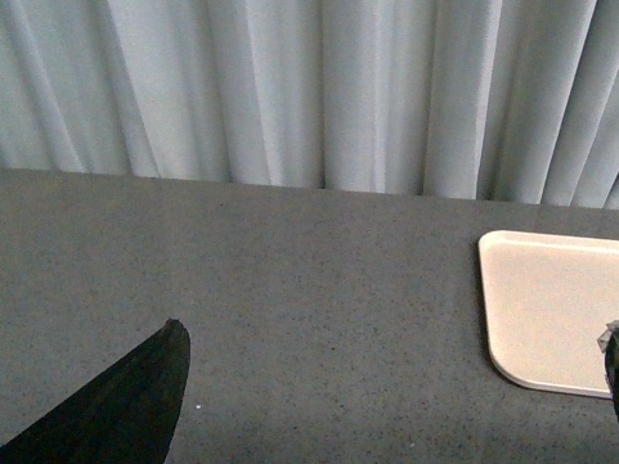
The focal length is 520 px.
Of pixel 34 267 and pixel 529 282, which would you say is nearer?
pixel 529 282

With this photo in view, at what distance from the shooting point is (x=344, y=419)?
0.38 metres

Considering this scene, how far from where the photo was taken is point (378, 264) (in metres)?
0.55

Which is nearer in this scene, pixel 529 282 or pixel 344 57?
pixel 529 282

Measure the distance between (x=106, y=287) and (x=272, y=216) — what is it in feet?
0.70

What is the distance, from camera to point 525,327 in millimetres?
452

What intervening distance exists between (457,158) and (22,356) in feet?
1.68

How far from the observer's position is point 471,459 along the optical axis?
341mm

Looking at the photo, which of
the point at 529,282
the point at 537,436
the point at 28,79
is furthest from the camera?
the point at 28,79

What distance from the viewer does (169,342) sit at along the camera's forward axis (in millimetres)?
93

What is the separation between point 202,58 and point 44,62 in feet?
0.66

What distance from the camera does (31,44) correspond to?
0.65 meters

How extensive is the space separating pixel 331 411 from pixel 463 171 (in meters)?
0.39

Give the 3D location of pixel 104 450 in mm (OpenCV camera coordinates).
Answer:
(-29, 31, 74)

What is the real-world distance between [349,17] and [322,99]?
0.12m

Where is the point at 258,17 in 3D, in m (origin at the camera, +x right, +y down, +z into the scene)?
(-0.058, -0.244, 0.588)

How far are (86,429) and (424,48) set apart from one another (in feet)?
1.98

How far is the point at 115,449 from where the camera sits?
0.08 meters

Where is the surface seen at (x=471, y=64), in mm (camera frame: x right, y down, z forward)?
(184, -190, 570)

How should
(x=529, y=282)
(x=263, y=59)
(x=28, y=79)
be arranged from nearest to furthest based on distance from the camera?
(x=529, y=282), (x=263, y=59), (x=28, y=79)

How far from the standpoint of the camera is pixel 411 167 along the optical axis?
0.69 meters

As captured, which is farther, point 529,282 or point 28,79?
point 28,79

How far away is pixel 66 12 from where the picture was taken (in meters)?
0.64
